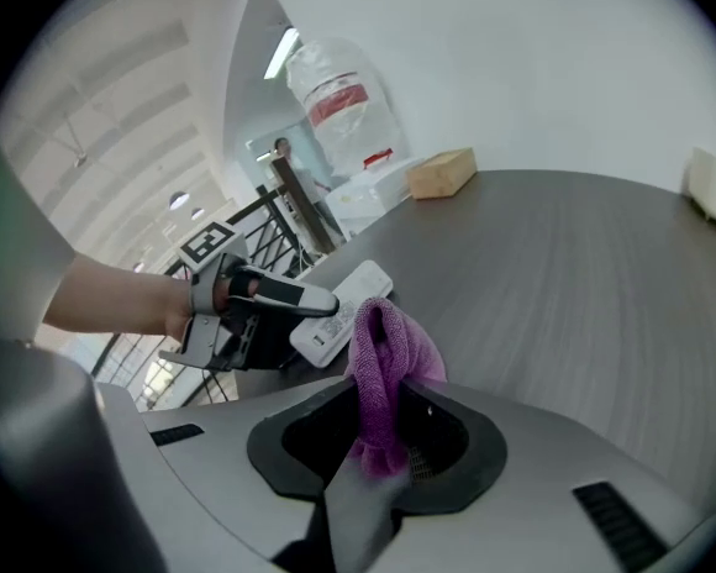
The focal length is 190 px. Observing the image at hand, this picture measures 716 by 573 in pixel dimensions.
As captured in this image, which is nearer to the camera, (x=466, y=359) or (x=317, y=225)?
(x=466, y=359)

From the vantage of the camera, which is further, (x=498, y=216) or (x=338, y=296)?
(x=498, y=216)

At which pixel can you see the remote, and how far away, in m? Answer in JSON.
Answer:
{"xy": [342, 313], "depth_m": 0.186}

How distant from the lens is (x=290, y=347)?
8.18 inches

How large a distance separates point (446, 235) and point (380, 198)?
0.908 ft

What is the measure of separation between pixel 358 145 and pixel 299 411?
630 mm

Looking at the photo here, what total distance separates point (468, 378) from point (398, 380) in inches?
2.88

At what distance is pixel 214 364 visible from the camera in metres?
0.144

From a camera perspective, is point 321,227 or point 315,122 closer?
point 315,122

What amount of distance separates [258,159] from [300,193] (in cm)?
282.9

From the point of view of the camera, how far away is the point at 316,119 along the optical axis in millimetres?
456

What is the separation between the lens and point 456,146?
1.533 ft

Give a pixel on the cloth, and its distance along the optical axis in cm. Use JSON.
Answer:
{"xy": [384, 364], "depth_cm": 9.7}

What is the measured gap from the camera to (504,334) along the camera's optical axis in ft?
0.427

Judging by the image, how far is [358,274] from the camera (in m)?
0.204

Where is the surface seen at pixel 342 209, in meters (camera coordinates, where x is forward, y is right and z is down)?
(0.642, -0.058, -0.277)

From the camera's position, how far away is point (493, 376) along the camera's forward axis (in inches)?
4.44

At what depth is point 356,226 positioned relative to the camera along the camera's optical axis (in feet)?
2.159

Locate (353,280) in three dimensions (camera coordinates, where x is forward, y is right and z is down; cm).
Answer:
(20.1, -0.5, -0.6)
